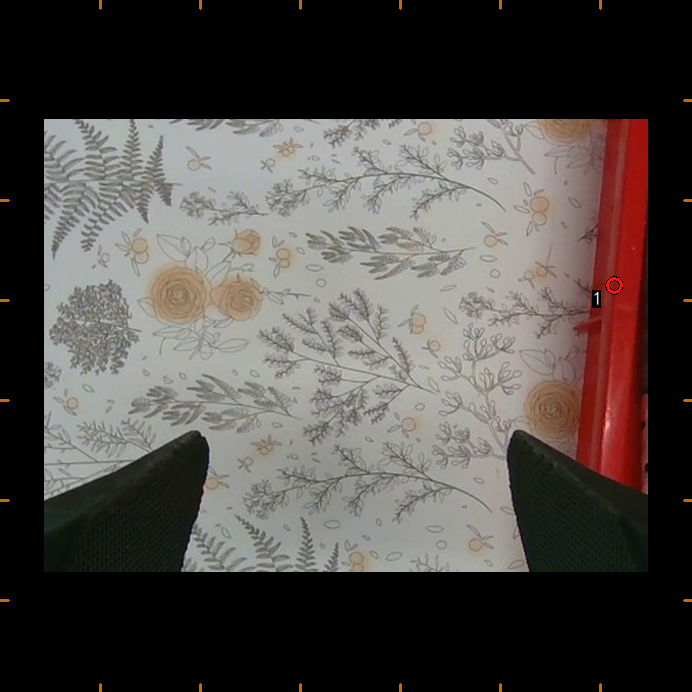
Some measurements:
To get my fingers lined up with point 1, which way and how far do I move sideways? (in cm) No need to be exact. Right: 14 centimeters
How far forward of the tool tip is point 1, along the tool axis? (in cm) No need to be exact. About 14 centimeters
